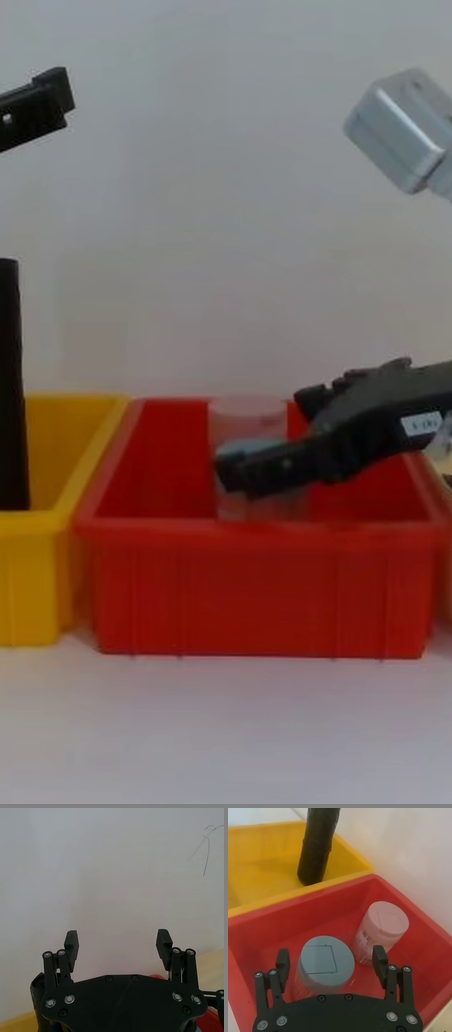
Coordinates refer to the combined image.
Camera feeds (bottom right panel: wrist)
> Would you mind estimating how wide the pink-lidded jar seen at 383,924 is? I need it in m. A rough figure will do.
0.05 m
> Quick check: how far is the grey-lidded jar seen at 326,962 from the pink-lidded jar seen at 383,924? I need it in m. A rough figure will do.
0.08 m
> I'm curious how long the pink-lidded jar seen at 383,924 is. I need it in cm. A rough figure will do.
9 cm
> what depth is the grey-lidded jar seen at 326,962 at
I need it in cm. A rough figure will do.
17 cm
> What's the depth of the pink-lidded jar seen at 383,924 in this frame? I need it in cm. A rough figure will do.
22 cm
